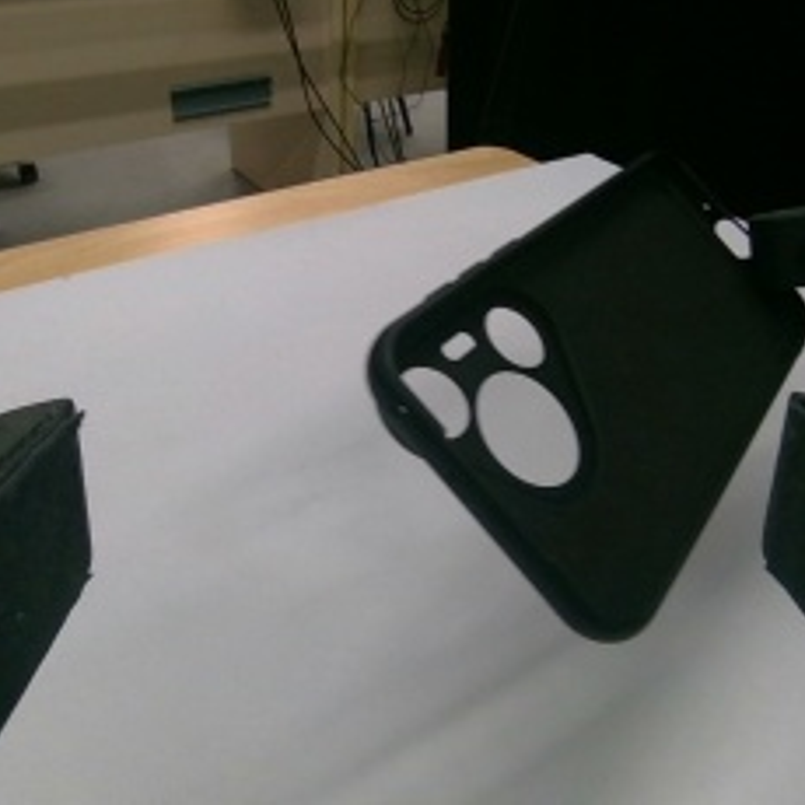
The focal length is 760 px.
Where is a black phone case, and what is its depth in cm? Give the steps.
Location: (596, 414)
Edge pixels: (493, 255), (718, 500)
Span in the image = √((718 - 493)² + (500 - 255)²) = 333 px
Physical span ≈ 8.1 cm
Depth = focal length · physical span / span in the image = 760 · 8.1 / 333 = 18.5 cm
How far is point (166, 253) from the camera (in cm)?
44.3
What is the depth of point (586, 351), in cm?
19.3
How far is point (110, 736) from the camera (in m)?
0.21
